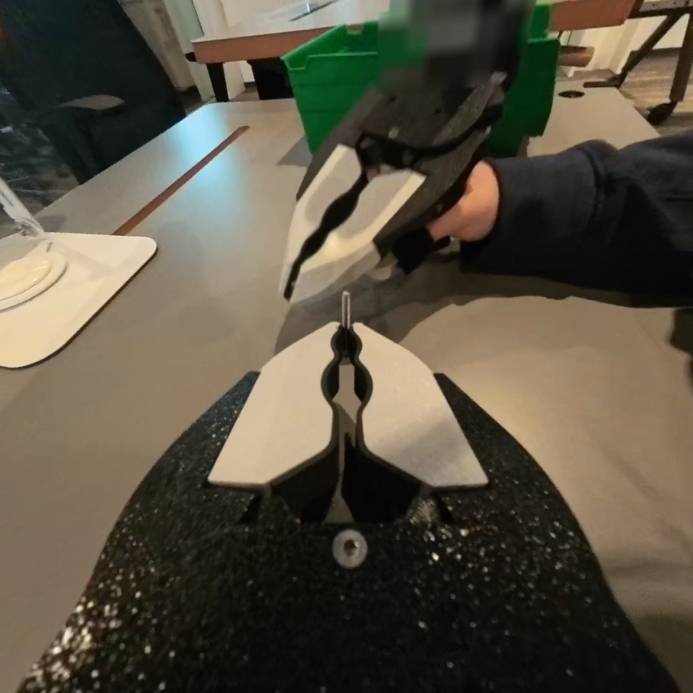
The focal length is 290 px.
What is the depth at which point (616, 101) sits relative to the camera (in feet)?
1.37

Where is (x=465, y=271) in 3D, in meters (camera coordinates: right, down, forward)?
(0.098, -0.062, 0.240)

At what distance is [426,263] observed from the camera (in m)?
0.25

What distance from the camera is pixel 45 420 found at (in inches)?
7.67

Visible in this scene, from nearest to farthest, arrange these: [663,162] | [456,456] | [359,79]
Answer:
[456,456] < [663,162] < [359,79]

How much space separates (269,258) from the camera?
0.914 ft

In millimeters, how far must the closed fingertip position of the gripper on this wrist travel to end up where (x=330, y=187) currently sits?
85

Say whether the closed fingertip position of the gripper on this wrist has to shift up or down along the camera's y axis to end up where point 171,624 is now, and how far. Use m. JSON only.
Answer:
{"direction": "down", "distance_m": 0.049}

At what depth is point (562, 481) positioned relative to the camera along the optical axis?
0.472 ft

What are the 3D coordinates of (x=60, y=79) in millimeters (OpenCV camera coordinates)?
(-758, -707, 771)

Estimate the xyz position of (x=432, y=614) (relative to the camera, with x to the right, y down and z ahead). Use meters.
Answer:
(0.013, 0.039, 0.043)

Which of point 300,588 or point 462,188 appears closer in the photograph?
point 300,588

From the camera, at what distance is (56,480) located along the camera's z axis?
0.17m

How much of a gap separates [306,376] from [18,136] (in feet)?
12.92

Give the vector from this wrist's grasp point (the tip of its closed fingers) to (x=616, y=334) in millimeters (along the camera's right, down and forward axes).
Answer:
(177, 1, 47)

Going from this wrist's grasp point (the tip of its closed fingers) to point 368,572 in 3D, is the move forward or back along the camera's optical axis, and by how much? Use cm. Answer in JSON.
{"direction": "back", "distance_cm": 9.7}

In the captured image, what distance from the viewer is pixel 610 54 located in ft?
8.16

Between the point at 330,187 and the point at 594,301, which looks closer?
the point at 330,187

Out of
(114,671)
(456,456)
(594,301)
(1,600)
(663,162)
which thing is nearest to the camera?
(114,671)

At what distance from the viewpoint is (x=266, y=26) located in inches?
23.84

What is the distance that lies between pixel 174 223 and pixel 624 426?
436mm

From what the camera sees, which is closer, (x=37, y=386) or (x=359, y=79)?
(x=37, y=386)

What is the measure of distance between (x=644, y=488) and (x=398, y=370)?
0.14m

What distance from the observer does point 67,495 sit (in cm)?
16.3

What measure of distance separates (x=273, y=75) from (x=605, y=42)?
3528mm

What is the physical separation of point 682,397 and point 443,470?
0.19 m

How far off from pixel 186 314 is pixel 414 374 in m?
0.22
